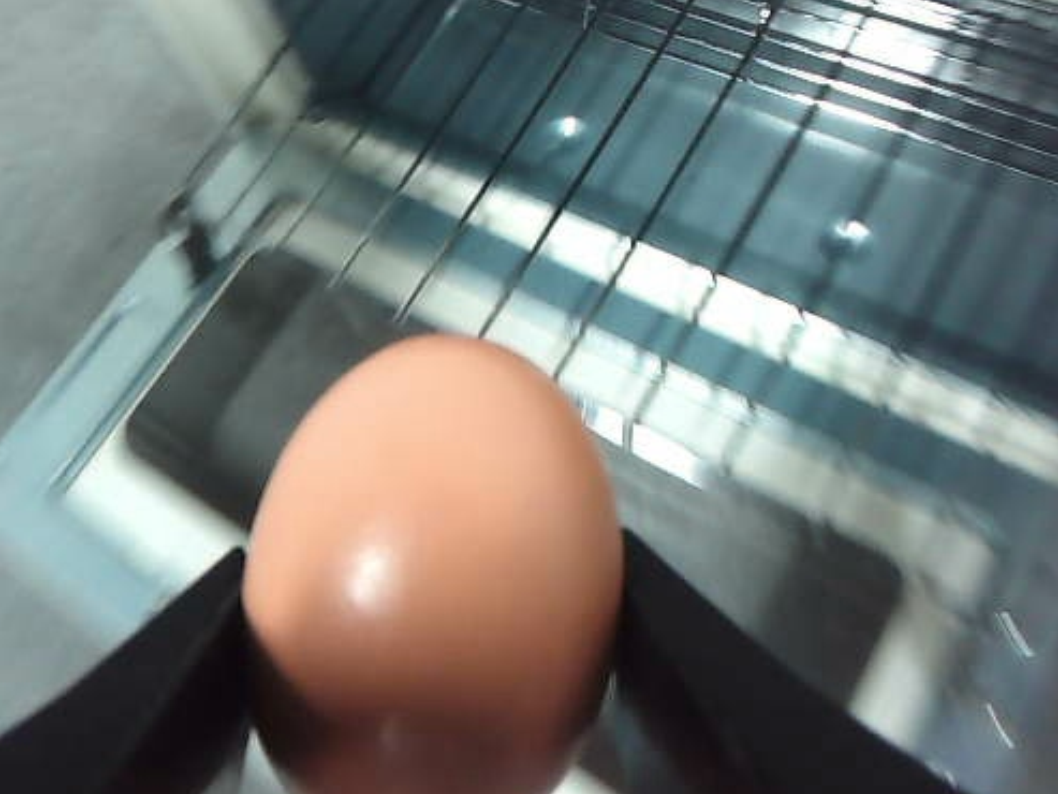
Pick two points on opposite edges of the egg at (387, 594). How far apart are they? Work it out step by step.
True span ≈ 3.9 cm
Edge pixels: (243, 594), (621, 594)
Span in the image = 621 - 243 = 378 px
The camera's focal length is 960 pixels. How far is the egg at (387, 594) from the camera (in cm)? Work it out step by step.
Depth = focal length · true span / span in the image = 960 · 3.9 / 378 = 9.9 cm
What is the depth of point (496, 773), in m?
0.092
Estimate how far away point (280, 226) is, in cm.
38.5
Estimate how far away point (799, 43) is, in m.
0.328
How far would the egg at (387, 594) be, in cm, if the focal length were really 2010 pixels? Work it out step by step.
Depth = focal length · true span / span in the image = 2010 · 3.9 / 378 = 20.7 cm
